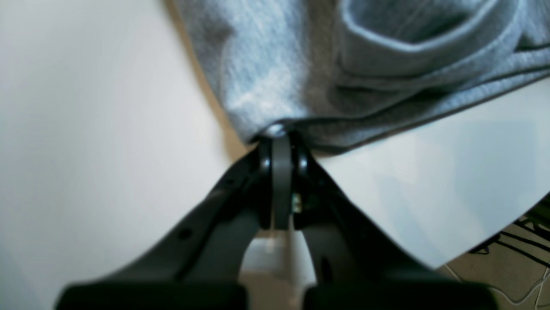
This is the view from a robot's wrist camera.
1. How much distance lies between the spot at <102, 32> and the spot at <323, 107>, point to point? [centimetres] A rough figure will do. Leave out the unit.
14
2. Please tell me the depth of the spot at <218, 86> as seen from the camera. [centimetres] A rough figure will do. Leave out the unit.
13
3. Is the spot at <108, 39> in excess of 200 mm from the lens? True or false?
false
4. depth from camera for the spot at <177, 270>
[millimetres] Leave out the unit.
51
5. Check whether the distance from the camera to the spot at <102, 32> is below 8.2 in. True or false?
true
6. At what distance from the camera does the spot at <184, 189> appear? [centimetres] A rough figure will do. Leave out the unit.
14
